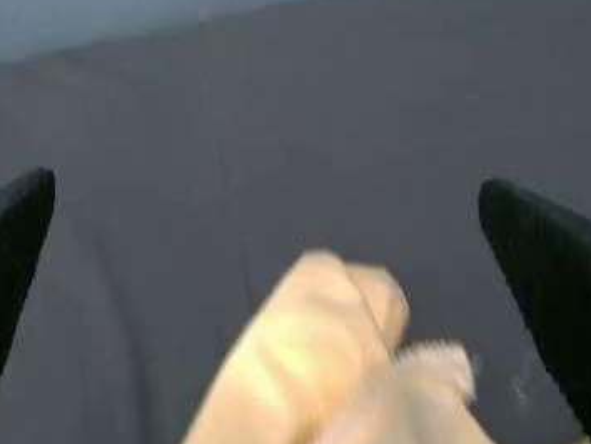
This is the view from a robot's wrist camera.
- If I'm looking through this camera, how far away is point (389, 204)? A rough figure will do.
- In this image, the depth of point (389, 204) is roughly 0.32 meters.
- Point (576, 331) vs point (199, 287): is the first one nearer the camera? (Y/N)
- Y.
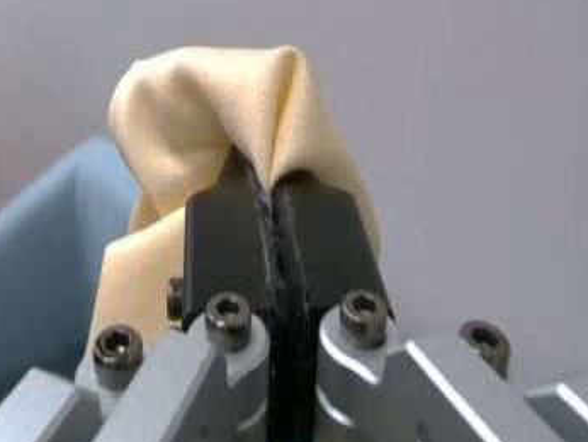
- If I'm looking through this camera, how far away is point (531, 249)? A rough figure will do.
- In this image, the depth of point (531, 249) is roughly 0.62 meters.
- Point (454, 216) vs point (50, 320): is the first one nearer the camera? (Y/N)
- Y.
